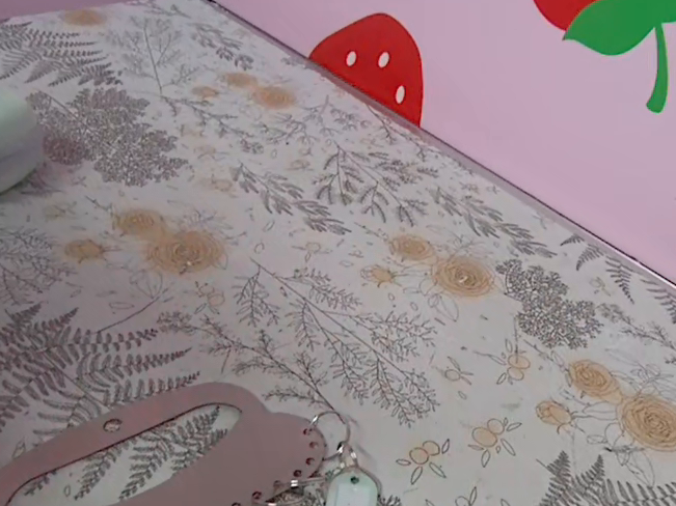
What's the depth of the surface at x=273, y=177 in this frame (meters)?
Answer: Roughly 0.524 meters.
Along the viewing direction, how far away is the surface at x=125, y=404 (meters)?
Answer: Roughly 0.346 meters.
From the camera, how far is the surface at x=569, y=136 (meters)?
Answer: Roughly 0.526 meters.
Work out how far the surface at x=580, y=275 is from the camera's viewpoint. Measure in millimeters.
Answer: Roughly 455 millimeters.
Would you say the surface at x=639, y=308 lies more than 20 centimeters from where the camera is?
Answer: Yes.
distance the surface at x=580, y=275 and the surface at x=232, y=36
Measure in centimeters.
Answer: Roughly 42.1 centimeters.
